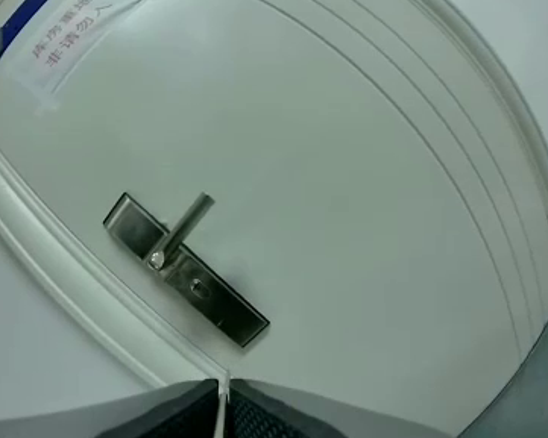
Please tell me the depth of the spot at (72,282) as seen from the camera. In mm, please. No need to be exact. 299 mm
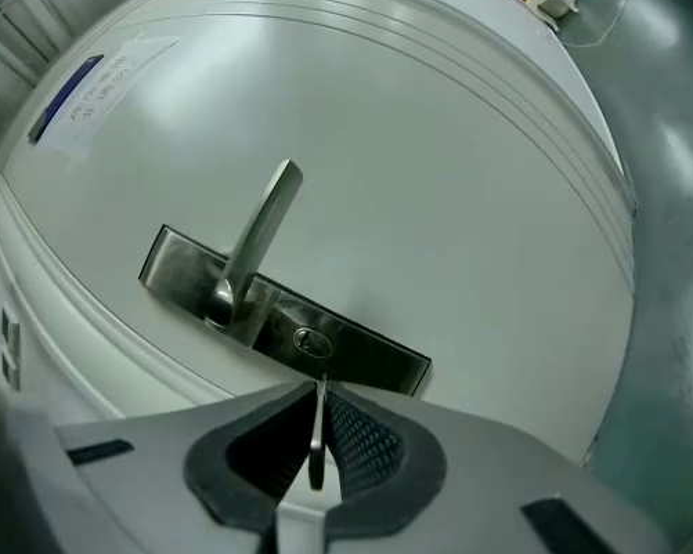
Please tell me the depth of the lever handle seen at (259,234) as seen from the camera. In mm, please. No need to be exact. 134 mm
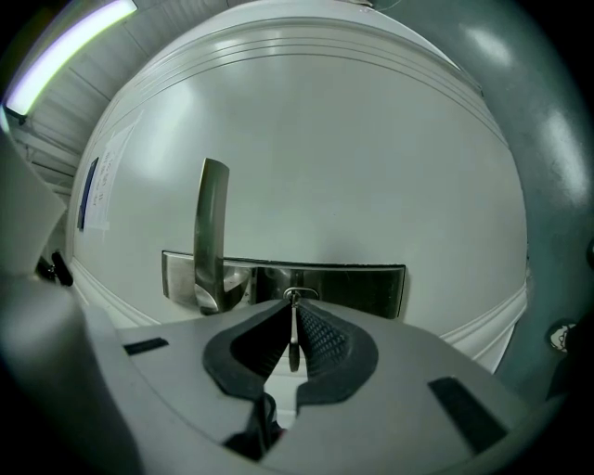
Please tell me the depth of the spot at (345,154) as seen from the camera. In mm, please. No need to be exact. 161 mm
